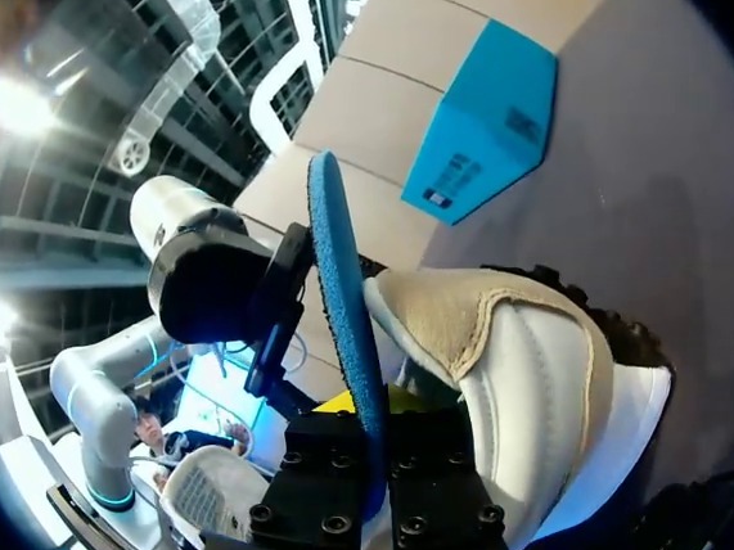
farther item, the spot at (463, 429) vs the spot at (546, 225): the spot at (546, 225)
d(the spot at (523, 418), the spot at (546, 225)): 0.209 m
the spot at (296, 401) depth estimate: 0.173 m
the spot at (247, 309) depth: 0.171 m
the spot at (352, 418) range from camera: 0.082 m
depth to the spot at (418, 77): 1.567 m
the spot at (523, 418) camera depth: 0.059 m
